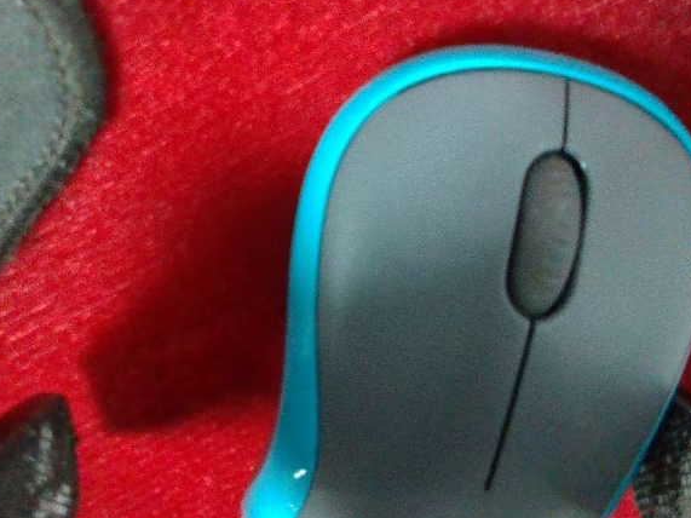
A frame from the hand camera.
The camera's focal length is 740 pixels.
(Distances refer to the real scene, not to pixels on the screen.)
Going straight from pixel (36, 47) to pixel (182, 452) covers 8 centimetres.
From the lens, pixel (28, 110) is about 11 centimetres away.
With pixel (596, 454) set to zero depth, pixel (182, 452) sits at 4 centimetres.
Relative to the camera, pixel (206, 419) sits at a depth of 14 centimetres.
